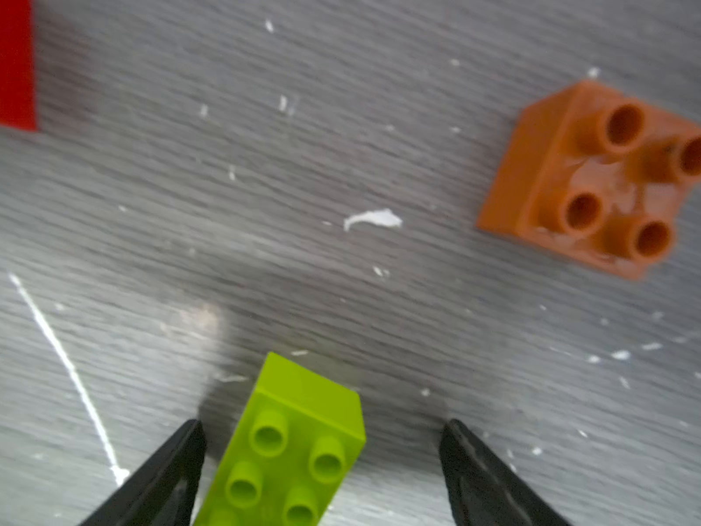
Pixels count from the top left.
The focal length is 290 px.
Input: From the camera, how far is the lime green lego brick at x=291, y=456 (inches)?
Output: 2.9 inches
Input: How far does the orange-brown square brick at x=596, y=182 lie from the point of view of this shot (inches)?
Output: 2.6 inches
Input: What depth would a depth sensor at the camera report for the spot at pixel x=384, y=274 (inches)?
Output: 3.4 inches
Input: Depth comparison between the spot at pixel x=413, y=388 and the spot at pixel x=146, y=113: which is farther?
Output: the spot at pixel x=413, y=388
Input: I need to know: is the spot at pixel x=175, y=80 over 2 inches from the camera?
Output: yes
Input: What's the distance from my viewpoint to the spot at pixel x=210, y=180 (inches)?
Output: 3.0 inches
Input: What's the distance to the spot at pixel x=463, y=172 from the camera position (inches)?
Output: 3.2 inches
